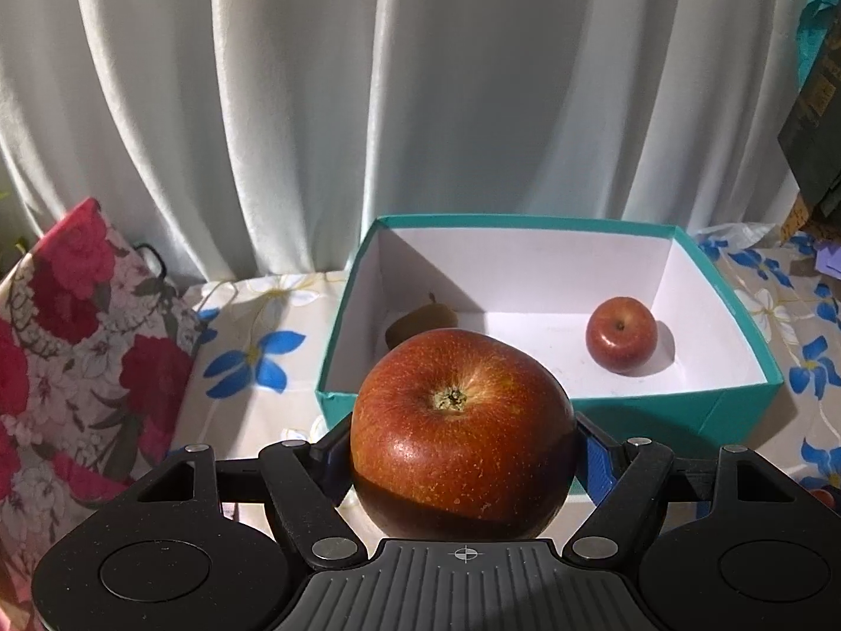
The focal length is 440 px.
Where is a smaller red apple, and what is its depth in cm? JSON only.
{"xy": [622, 327], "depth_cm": 36.0}
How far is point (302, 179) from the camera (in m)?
0.417
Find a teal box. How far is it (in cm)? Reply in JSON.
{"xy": [523, 282], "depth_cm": 42.2}
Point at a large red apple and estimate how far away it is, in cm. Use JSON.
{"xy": [464, 441], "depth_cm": 9.9}
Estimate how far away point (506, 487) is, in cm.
9.7
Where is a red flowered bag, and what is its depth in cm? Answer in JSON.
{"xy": [94, 340], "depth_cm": 26.6}
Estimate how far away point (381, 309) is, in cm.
41.9
